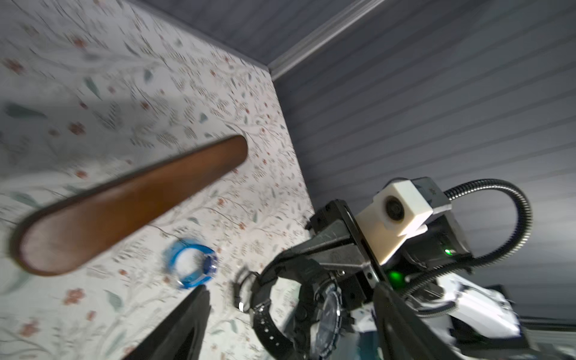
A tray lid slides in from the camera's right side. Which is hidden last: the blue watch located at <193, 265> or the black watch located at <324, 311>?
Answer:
the blue watch
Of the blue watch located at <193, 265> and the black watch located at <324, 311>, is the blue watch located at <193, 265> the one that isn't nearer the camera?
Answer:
yes
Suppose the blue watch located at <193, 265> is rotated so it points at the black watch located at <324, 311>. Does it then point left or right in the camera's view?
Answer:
right
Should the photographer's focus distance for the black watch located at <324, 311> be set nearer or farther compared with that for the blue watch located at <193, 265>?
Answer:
nearer
